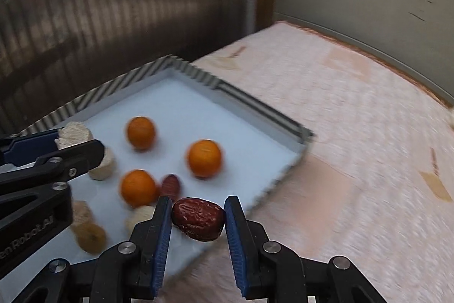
How broad is the dark red date at (201, 219)?
1.0 inches.
How far away from the viewer does the dark red date at (201, 219) sit?
4.2 inches.
How long would a straight line from the dark red date at (201, 219) to the tray at (190, 105) be?
7.8 inches.
